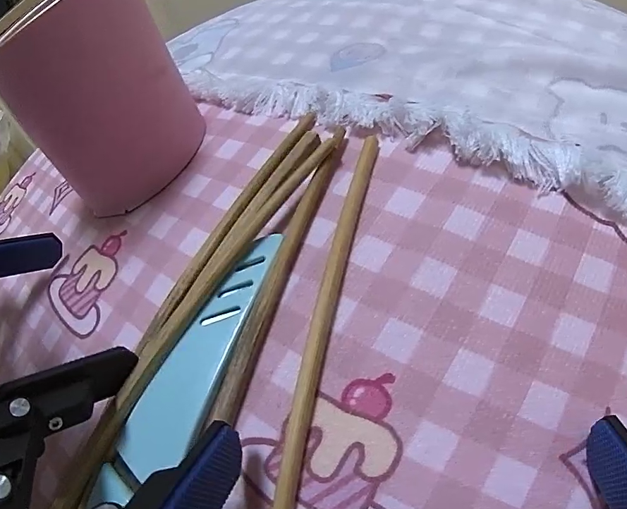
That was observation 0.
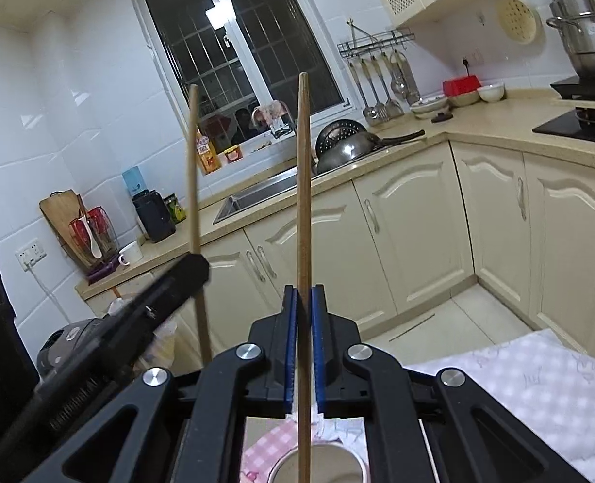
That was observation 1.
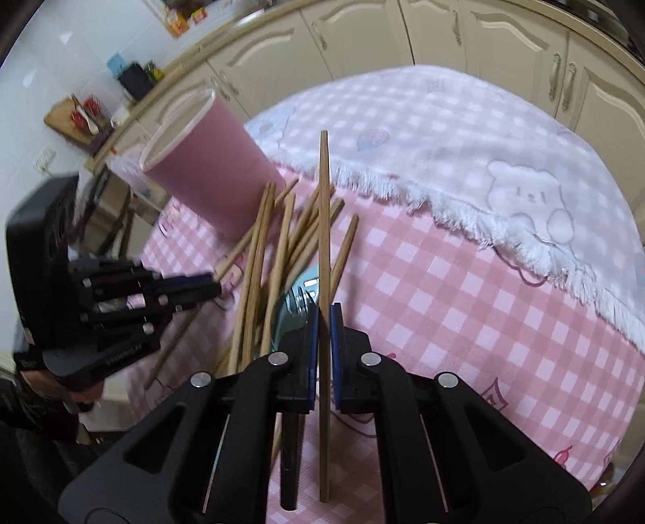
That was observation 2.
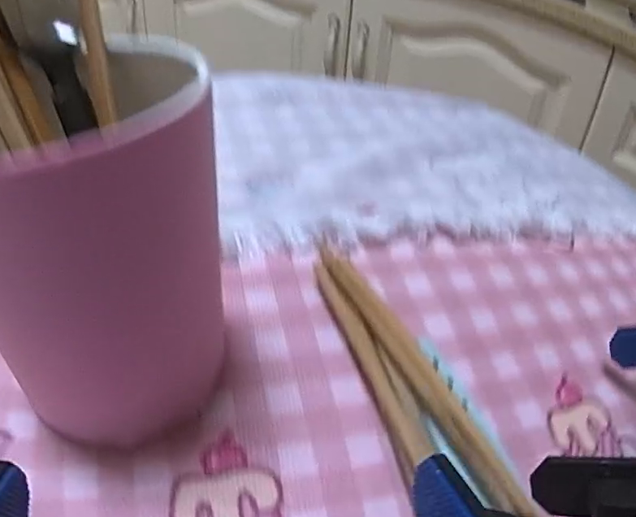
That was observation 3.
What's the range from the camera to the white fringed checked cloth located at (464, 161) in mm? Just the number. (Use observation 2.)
165
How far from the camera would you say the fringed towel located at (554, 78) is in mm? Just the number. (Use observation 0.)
176
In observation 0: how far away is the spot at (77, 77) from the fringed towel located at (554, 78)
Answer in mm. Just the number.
214
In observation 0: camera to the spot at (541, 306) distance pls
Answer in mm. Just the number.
122
